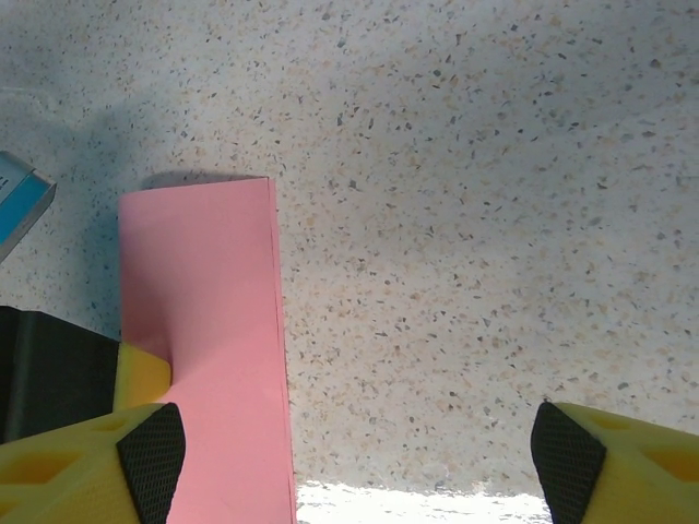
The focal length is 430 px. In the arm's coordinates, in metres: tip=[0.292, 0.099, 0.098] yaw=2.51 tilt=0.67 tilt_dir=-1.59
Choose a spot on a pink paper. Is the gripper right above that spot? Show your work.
Pink paper: at (200, 250)
Where the gripper would land: (447, 364)
Error right in the picture ~ -0.132 m
Error up in the picture ~ 0.053 m
Picture right, in the arm's axes = (cos(yaw), sin(yaw)) = (cos(2.51), sin(2.51)) = (-0.807, 0.590)
Picture up, in the arm's axes = (-sin(yaw), cos(yaw)) = (-0.590, -0.807)
Move = error right * picture right + error up * picture up = -0.132 * (-0.807, 0.590) + 0.053 * (-0.590, -0.807) = (0.075, -0.121) m
Goal = tip + move = (0.292, 0.099) + (0.075, -0.121) = (0.367, -0.022) m
Distance to move = sqrt(0.075**2 + (-0.121)**2) = 0.142 m
Lined up (within 0.02 m)? 0.142 >= 0.02, so no
